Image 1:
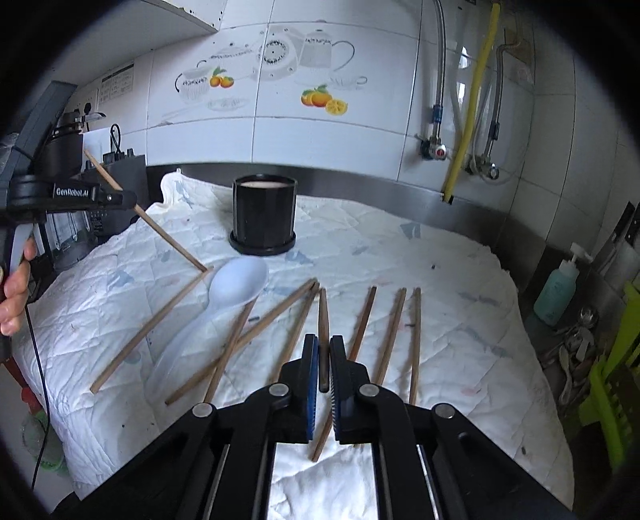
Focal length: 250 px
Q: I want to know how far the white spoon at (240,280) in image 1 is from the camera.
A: 302 mm
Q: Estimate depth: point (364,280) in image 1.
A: 353 mm
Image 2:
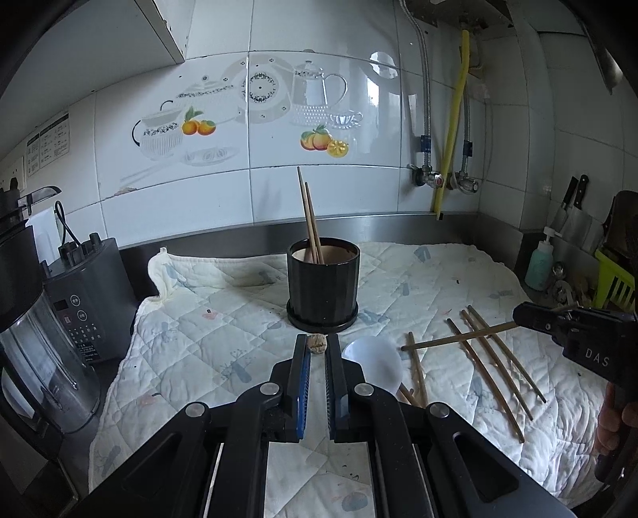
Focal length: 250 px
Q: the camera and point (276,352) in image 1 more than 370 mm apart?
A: No
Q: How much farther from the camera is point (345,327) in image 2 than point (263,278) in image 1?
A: 67 mm
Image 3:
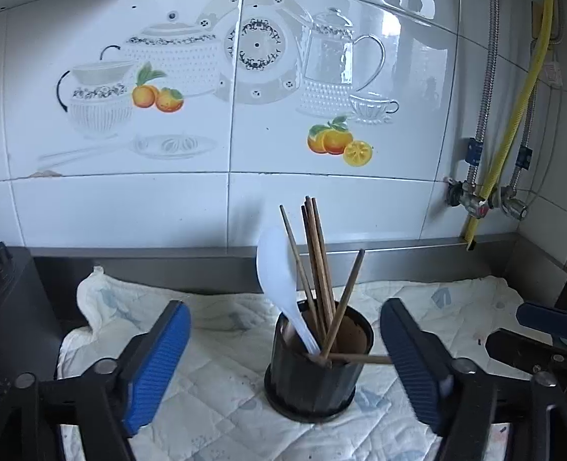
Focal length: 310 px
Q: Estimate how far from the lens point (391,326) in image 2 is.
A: 363 mm
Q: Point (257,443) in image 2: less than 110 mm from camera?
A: Yes
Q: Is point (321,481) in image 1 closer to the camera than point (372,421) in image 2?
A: No
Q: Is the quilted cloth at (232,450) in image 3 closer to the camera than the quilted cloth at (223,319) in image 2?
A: Yes
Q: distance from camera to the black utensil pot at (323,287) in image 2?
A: 323 mm
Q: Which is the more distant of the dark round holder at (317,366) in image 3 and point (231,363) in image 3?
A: Point (231,363) in image 3
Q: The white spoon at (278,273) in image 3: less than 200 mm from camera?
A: No
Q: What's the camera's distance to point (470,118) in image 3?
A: 434 mm
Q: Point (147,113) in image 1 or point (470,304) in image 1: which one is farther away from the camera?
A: Point (147,113) in image 1
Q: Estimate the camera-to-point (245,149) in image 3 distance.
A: 384 mm
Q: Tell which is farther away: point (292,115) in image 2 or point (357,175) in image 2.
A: Point (357,175) in image 2
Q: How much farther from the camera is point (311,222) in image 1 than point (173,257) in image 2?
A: 102 mm
